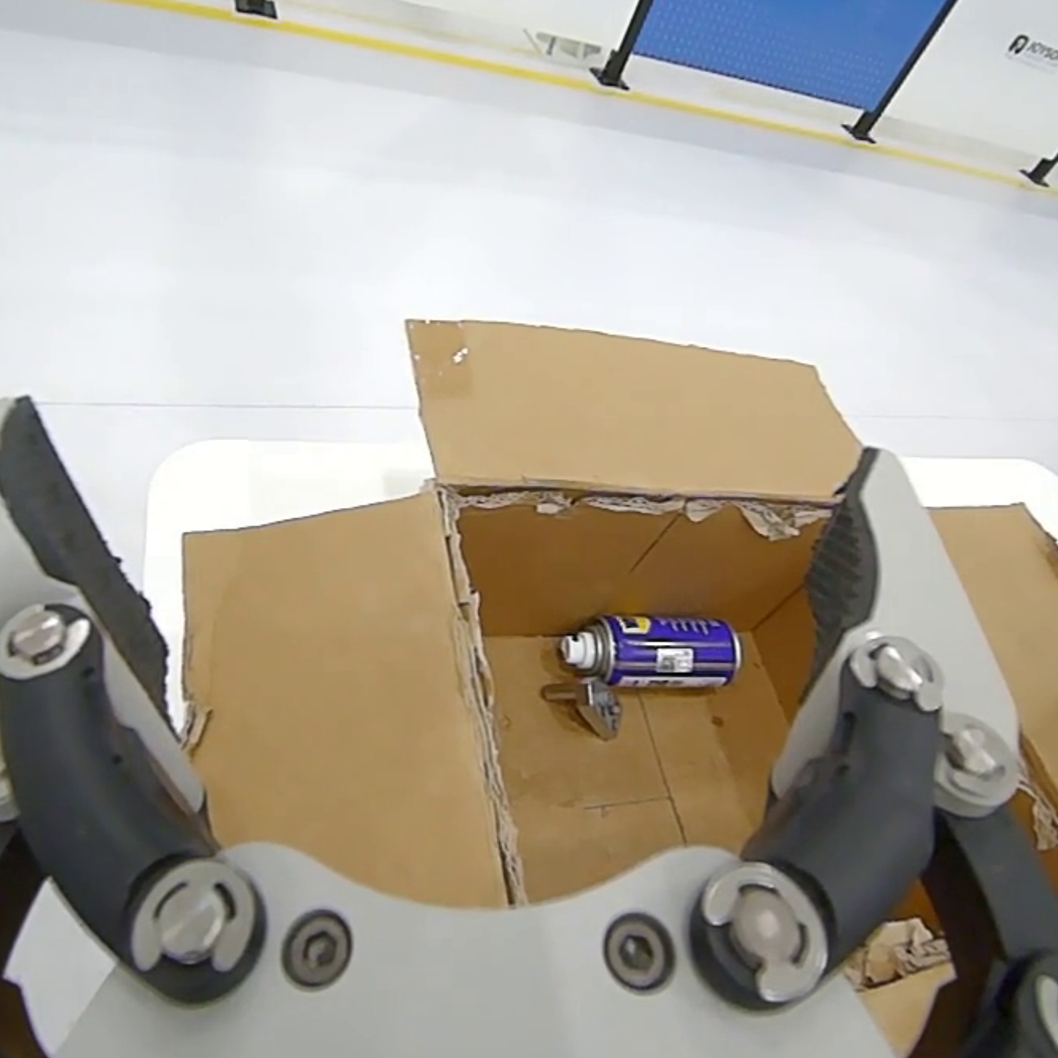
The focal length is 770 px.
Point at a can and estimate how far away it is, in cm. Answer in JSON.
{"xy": [626, 650], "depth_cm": 47.7}
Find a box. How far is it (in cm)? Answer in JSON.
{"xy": [372, 663], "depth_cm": 31.4}
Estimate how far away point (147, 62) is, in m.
2.202
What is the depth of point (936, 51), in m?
3.577
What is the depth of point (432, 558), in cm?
34.3
